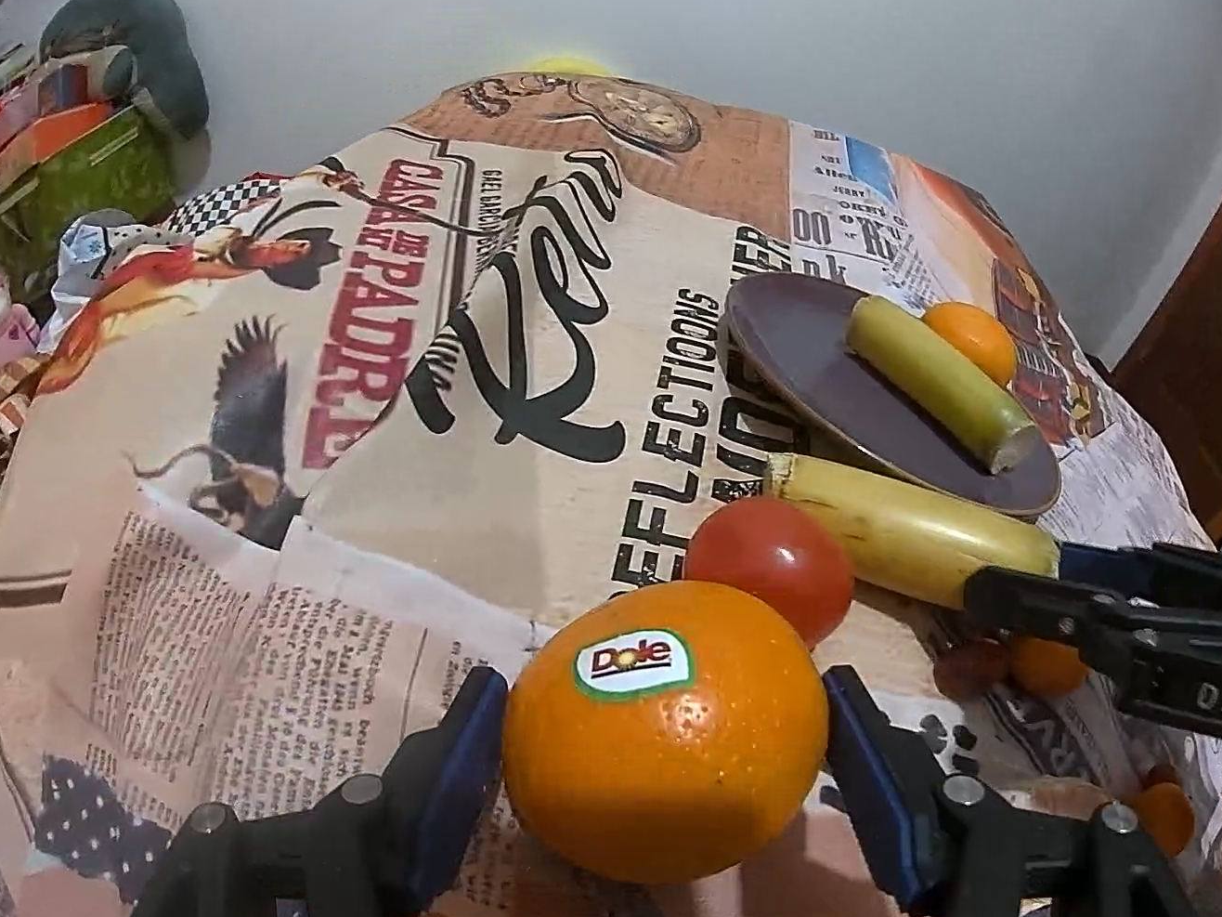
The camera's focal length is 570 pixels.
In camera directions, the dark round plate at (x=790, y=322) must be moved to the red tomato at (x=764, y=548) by 3.9 cm to the left, 11.3 cm down and 12.9 cm back.
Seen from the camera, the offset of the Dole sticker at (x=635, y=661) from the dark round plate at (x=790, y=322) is 7.0 cm to the left, 13.0 cm down and 18.5 cm back.
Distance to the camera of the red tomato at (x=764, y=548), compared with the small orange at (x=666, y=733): farther.
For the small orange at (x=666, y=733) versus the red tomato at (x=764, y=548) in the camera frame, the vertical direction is down.
